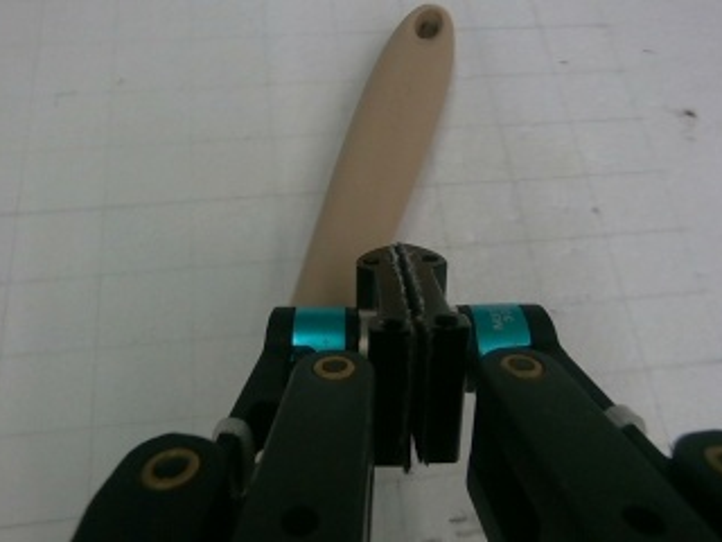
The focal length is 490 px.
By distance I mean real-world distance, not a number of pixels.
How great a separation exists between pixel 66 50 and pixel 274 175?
80 mm

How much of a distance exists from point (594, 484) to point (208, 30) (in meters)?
0.165

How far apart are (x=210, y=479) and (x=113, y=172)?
114 mm

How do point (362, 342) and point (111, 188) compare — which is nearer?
point (362, 342)

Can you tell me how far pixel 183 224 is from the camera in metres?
0.134

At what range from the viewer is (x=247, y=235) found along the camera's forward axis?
0.135 meters

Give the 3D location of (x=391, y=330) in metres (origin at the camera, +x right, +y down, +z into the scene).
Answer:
(0.005, 0.009, 0.074)

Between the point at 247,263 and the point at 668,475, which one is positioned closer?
the point at 668,475

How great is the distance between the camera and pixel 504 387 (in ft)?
0.208

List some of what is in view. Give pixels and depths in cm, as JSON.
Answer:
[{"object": "beige wooden slotted spatula", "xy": [377, 159], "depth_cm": 13.9}]

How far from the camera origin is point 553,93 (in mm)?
161

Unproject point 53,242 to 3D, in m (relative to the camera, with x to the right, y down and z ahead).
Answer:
(-0.083, -0.008, 0.129)

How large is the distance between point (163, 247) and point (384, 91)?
0.078 m

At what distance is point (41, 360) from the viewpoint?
119 millimetres

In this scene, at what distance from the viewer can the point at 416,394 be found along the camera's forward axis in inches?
3.03

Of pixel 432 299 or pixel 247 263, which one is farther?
pixel 247 263

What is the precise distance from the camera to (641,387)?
0.429 feet

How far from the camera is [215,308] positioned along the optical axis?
0.127 meters
